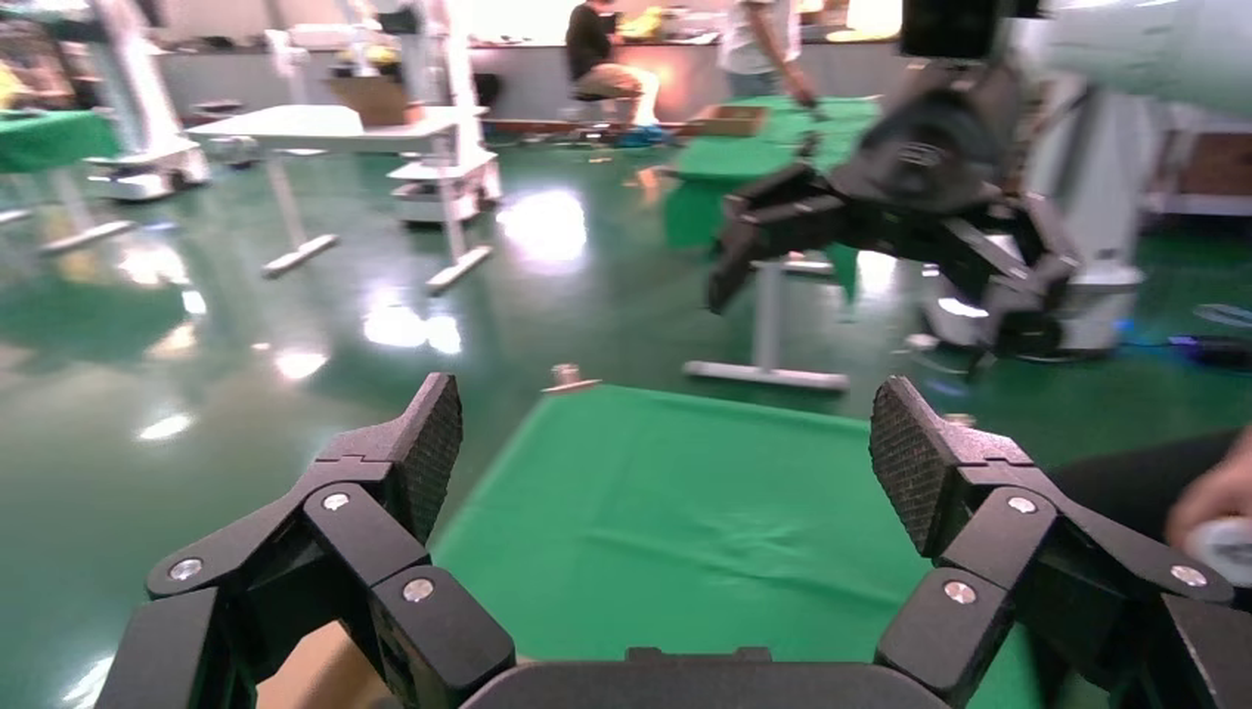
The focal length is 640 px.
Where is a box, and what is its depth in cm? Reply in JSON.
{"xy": [371, 95], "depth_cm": 273.8}
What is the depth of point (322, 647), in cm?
57.5
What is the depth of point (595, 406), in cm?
90.7
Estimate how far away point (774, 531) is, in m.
0.694
